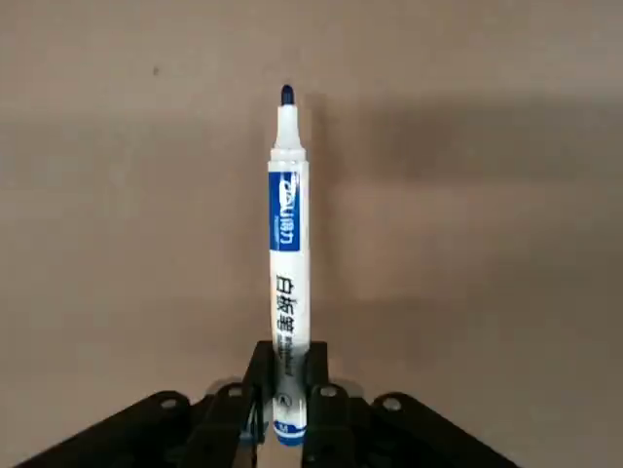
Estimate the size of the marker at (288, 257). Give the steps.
Real span ≈ 13.3 cm
Endpoints: (287, 86), (291, 445)
Apparent span = √((291 − 287)² + (445 − 86)²) = 359 px
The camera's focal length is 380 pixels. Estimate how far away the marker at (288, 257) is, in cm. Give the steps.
Depth = focal length × real span / apparent span = 380 × 13.3 / 359 = 14.1 cm
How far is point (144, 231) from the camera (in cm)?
17.8
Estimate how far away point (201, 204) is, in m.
0.171
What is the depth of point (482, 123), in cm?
14.7
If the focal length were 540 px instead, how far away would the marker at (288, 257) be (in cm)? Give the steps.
Depth = focal length × real span / apparent span = 540 × 13.3 / 359 = 20.0 cm
